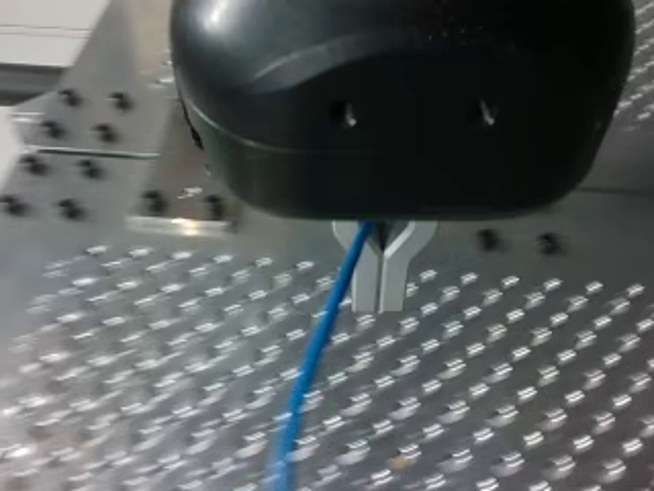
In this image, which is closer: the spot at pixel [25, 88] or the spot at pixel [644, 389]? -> The spot at pixel [644, 389].
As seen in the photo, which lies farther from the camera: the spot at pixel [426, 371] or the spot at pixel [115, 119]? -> The spot at pixel [115, 119].
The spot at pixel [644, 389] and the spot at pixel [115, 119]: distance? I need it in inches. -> 12.2 in.
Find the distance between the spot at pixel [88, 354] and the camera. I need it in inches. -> 10.3 in.
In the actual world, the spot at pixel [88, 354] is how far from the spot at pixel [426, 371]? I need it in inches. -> 5.6 in.
